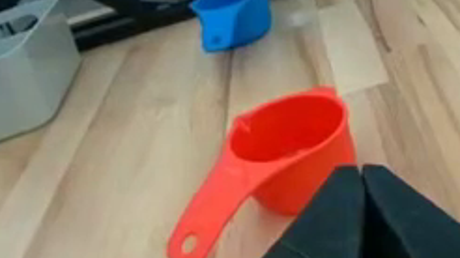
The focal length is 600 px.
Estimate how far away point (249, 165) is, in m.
0.34
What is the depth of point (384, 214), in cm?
8.4
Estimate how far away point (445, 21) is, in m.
0.55
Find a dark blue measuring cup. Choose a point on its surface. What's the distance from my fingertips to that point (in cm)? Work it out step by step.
Where the fingertips would meet: pixel (365, 186), depth ≈ 10.9 cm
Dark blue measuring cup: pixel (223, 14), depth ≈ 59.8 cm
Ahead = object depth - fingertip depth = 59.8 - 10.9 = 48.9 cm
Right of the fingertips ≈ -9.4 cm
Down from the fingertips ≈ -8.8 cm
Straight-line distance = sqrt(ahead^2 + right^2 + down^2) = sqrt(48.9^2 + (-9.4)^2 + (-8.8)^2) = 50.6 cm
